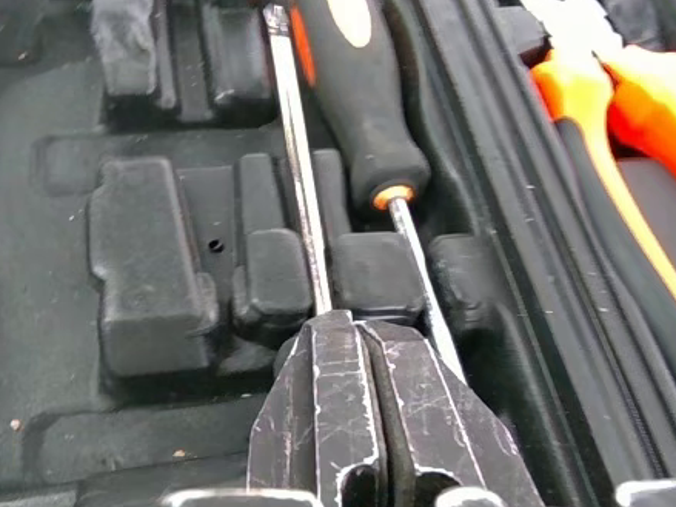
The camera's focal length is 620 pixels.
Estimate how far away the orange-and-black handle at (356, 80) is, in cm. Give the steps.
Real size ≈ 2.2 cm
Opposite edges: (314, 94), (398, 67)
Size in the image = √((398 − 314)² + (94 − 67)²) = 88 px
Distance from the camera = focal length × real size ÷ size in the image = 620 × 2.2 ÷ 88 = 15.5 cm
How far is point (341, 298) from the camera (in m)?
0.126
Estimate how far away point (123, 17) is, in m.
0.154
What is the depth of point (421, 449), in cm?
6.5
